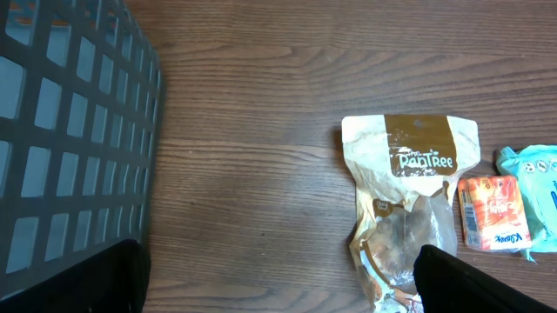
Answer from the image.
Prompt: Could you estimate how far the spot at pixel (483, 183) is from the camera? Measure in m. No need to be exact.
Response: Its depth is about 0.29 meters.

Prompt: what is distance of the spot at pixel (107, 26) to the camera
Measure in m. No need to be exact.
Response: 0.20 meters or so.

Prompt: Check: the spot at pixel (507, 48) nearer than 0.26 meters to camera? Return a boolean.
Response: False

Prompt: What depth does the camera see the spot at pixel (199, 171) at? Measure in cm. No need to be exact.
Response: Somewhere near 33 centimeters.

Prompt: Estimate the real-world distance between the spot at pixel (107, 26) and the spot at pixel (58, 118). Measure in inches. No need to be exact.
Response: Best guess: 3 inches.

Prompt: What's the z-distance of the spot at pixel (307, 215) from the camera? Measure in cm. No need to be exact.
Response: 32 centimeters, roughly.

